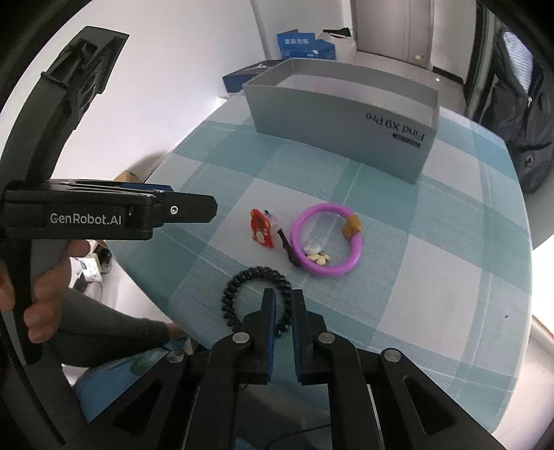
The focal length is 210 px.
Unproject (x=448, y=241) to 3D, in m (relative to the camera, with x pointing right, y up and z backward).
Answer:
(0.130, -0.001, -0.131)

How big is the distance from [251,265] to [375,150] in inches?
5.44

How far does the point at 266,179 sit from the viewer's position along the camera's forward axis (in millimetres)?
187

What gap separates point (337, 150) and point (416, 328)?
16.4 cm

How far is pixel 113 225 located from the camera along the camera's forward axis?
0.066 metres

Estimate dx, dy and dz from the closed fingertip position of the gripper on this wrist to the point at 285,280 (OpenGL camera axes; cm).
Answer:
(0.1, 1.0, -1.0)

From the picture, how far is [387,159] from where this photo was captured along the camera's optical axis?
15.6 centimetres

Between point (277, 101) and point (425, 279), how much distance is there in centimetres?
19.4

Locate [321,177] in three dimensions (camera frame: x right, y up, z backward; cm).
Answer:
(3.4, 5.4, -17.8)

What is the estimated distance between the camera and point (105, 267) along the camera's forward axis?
0.665 metres

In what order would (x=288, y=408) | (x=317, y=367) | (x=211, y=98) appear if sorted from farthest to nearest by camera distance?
(x=211, y=98), (x=288, y=408), (x=317, y=367)

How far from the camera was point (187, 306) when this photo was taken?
5.69 inches

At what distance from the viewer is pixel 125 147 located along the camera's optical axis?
649mm

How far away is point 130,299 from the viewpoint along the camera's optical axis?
24.25 inches

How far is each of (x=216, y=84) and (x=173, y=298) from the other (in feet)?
3.609

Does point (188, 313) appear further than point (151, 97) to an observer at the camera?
No

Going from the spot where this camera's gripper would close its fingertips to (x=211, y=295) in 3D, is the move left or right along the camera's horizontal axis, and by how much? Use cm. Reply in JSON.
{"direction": "left", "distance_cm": 5.3}

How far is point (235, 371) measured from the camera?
0.061 metres

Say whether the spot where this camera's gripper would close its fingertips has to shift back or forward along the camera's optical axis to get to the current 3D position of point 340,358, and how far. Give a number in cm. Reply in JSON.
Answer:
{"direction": "back", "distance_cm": 6.4}

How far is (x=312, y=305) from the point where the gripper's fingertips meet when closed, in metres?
0.020

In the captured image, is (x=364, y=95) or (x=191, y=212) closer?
(x=191, y=212)

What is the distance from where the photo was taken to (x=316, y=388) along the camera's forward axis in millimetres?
106

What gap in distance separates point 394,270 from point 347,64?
0.220 m

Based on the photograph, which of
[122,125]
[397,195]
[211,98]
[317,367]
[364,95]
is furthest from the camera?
[211,98]

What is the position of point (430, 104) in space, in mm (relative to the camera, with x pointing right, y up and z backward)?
(156, 143, -150)

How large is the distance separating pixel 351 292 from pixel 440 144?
201mm

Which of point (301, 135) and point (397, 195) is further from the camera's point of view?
point (301, 135)
